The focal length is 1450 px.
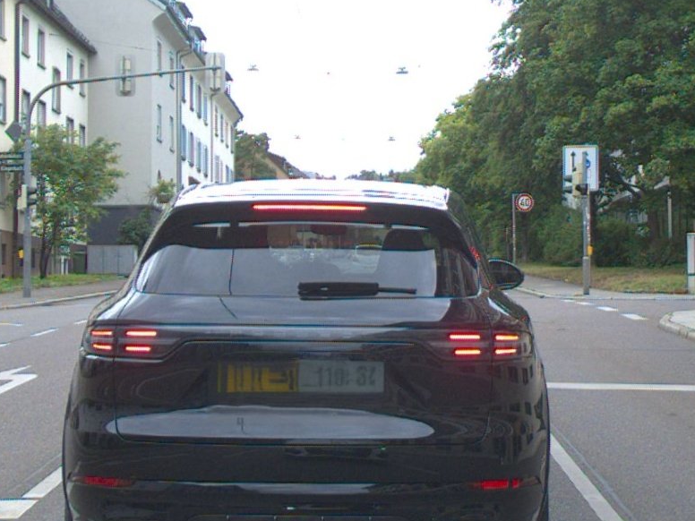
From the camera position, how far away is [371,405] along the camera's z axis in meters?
5.28

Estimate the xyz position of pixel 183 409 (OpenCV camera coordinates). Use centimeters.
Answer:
(-61, 52, 539)

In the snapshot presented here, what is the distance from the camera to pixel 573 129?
4340 centimetres

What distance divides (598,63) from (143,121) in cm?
3057

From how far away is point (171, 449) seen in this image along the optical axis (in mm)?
5376

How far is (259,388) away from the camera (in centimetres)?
535

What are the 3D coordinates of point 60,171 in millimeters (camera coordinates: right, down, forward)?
(-10432, -3096, 53180)

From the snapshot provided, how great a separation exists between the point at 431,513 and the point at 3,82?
49.7 meters

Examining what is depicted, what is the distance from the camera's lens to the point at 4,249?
45141 millimetres

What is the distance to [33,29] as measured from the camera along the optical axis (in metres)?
57.6

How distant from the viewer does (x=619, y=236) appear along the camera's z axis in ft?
199

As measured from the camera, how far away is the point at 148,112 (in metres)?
68.6

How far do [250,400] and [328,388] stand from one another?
295mm

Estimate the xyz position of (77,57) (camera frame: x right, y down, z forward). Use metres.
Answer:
(-12.20, -8.78, 65.91)

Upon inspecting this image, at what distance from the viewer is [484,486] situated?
535 cm

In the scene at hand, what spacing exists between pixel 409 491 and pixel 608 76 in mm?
38002
